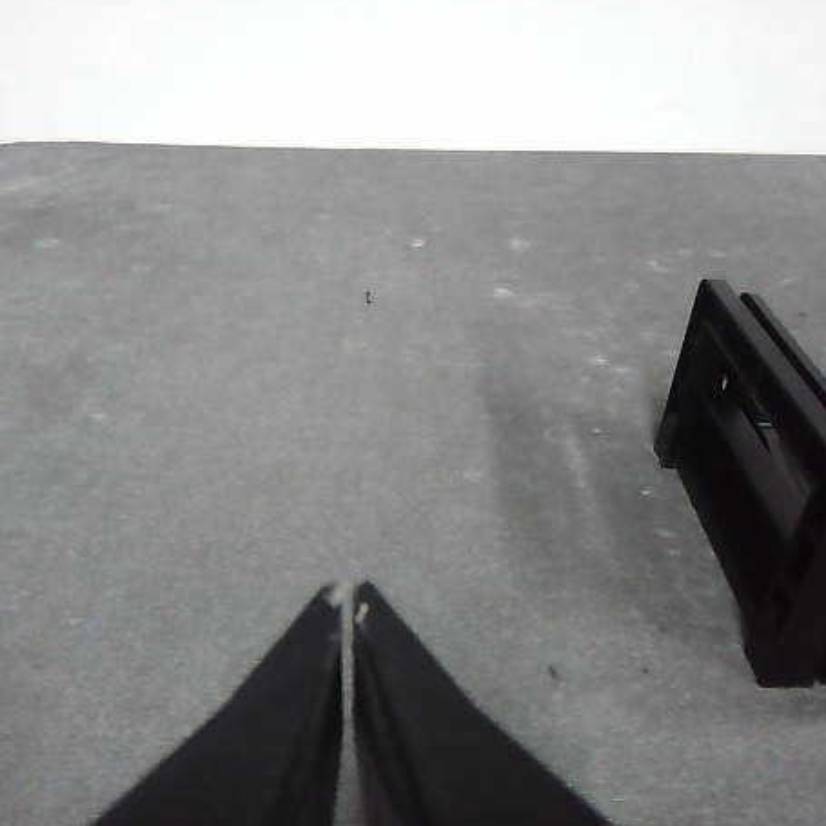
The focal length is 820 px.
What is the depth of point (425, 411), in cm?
37.3
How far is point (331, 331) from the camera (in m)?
0.435
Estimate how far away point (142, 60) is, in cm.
66.1
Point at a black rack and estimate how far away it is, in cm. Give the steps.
Pixel: (799, 489)
Edge pixels: (785, 329), (785, 685)
Size in pixels = 685 - 329 = 356 px
True size ≈ 11.1 cm
Distance = focal length * true size / size in pixels = 820 * 11.1 / 356 = 25.6 cm
